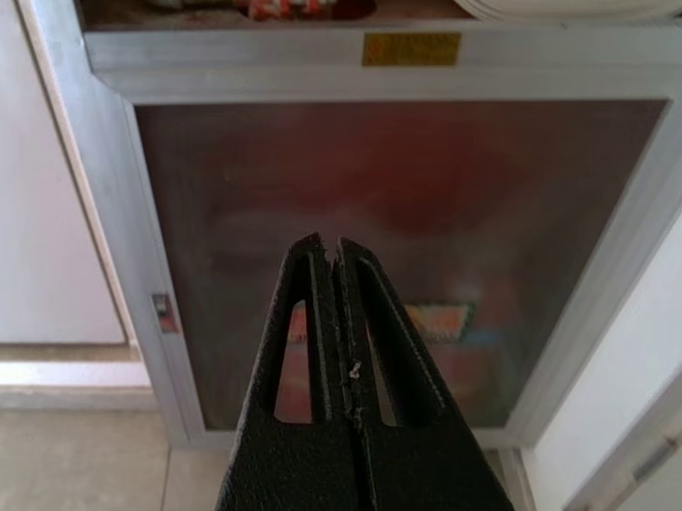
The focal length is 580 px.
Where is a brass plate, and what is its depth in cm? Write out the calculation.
Position in the image: (411, 47)
Edges: (362, 49), (458, 49)
Span in the image = 458 - 362 = 96 px
Actual span: about 9.3 cm
Distance from the camera = focal length * actual span / span in the image = 580 * 9.3 / 96 = 56.2 cm
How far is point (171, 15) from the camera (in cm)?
60.4
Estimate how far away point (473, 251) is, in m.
0.75
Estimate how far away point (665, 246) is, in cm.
71.3
